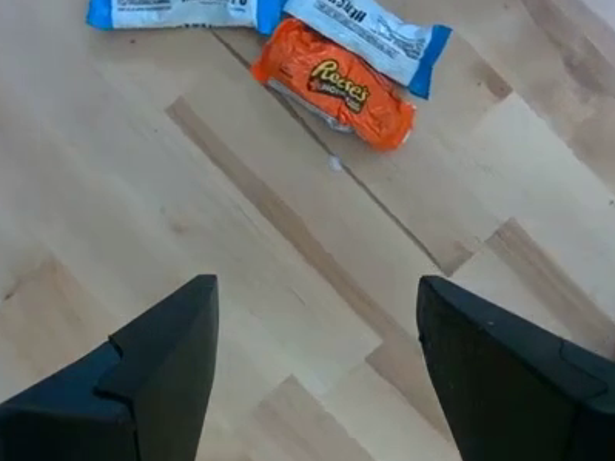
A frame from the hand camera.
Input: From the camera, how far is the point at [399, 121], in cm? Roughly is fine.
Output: about 23 cm
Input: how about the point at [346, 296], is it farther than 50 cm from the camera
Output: nope
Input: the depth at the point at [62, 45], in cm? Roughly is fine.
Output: about 24 cm
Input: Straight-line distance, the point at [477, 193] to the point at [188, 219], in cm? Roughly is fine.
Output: about 14 cm
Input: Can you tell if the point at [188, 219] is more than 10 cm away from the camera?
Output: yep
